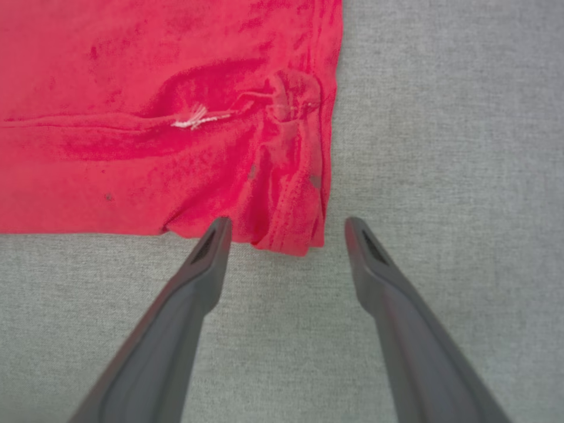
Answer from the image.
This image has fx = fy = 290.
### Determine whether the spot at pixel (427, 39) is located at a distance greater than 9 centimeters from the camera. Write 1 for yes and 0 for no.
1

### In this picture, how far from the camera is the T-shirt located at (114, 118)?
Roughly 14.3 centimeters from the viewpoint.

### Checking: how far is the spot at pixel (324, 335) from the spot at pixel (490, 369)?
approx 9.3 centimeters

